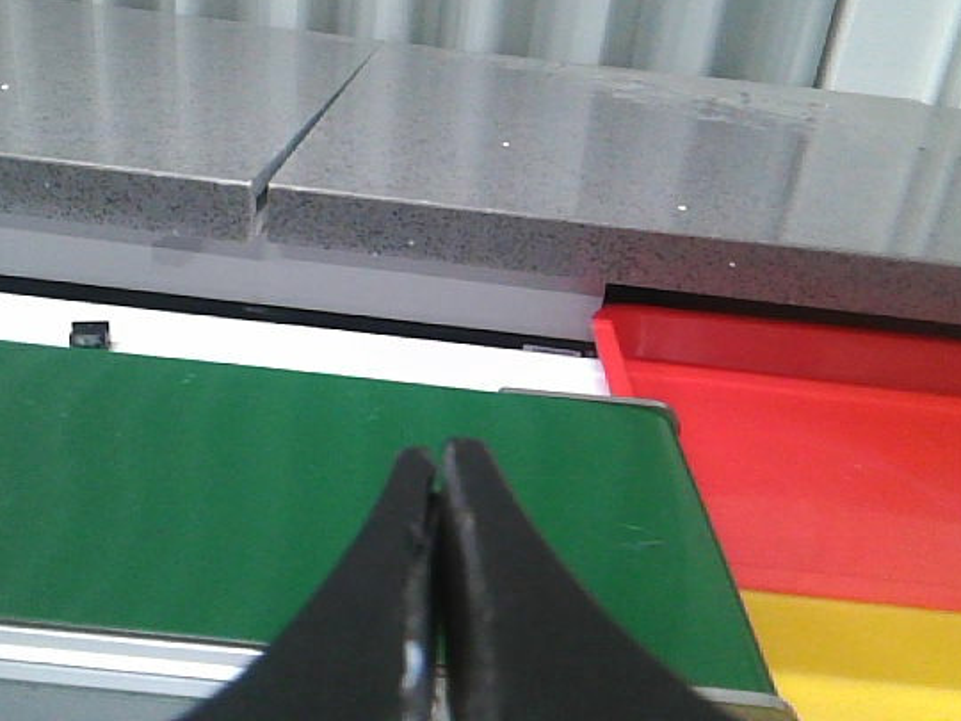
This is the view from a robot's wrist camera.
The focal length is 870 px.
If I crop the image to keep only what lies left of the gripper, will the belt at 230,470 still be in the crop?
Yes.
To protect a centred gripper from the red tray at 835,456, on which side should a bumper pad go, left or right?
Right.
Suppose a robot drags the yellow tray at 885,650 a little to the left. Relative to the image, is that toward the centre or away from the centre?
Toward the centre.
